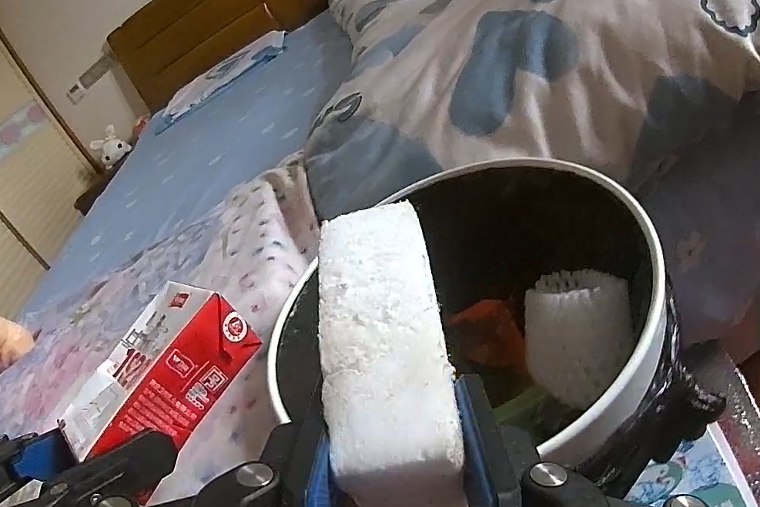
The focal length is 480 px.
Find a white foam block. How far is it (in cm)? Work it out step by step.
Pixel: (386, 344)
Edges: (323, 374), (446, 358)
Apparent size = √((446 - 323)² + (374 - 358)²) = 124 px
Real size ≈ 2.7 cm
Depth = focal length · real size / apparent size = 480 · 2.7 / 124 = 10.5 cm
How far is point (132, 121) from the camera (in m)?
2.277
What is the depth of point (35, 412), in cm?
40.5
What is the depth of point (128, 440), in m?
0.134
